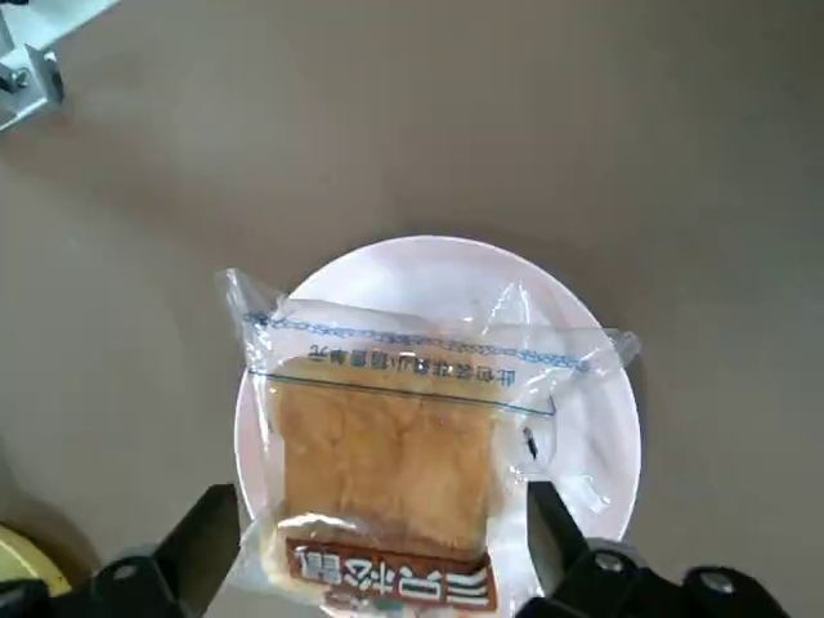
| end effector to the white plate near 610,444 axial | 2.1 inches |
| fingers to the bread pack near 386,462 forward along the gripper's axis | 0.9 inches |
| left or right from the fingertips to the white plate near 610,444 | right |
